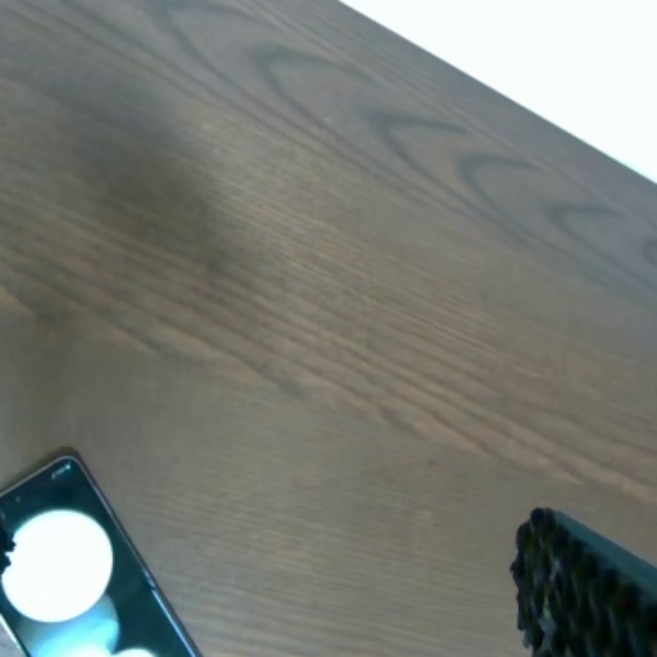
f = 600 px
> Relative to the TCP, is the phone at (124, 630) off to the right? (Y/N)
N
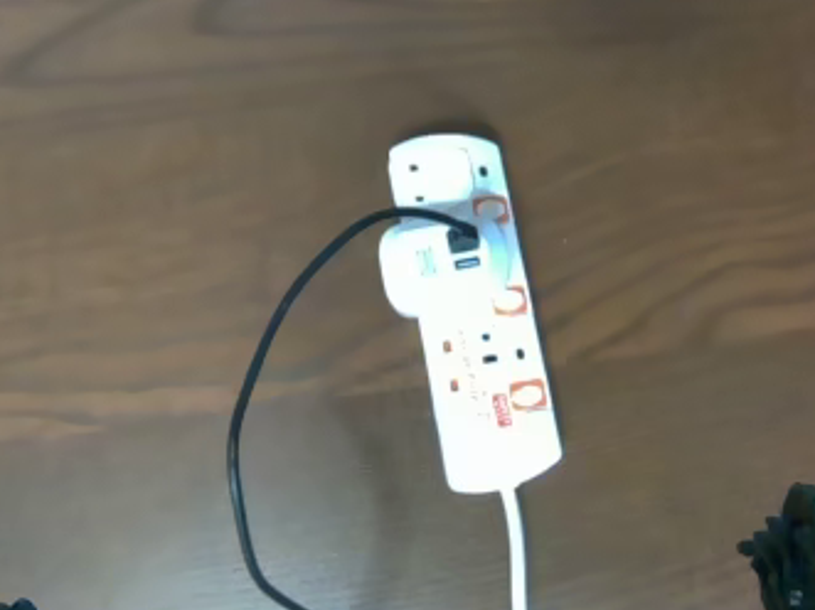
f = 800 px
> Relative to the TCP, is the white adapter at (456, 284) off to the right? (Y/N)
Y
